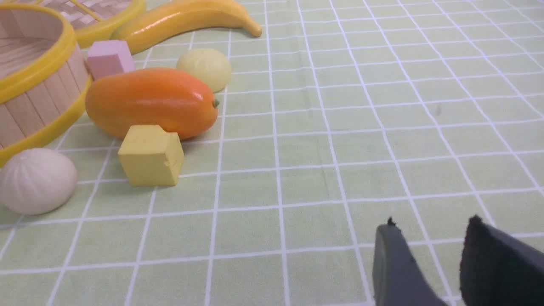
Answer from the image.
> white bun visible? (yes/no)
yes
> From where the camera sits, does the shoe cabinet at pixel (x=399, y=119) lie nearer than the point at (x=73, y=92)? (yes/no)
not in frame
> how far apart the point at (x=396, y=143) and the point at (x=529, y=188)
0.102 m
